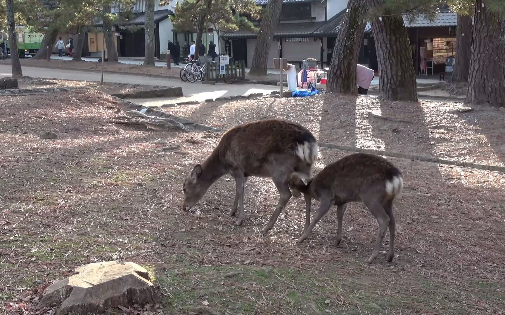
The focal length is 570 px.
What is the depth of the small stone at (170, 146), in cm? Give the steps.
Edges: (160, 149), (180, 147)
Physical span ≈ 32.4 cm
Span in the image = √((180 - 160)² + (149 - 147)²) = 20 px
Distance = focal length × physical span / span in the image = 570 × 32.4 / 20 = 923.4 cm
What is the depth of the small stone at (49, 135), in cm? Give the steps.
Edges: (39, 135), (57, 136)
Physical span ≈ 30.5 cm
Span in the image = √((57 - 39)² + (136 - 135)²) = 18 px
Distance = focal length × physical span / span in the image = 570 × 30.5 / 18 = 965.8 cm
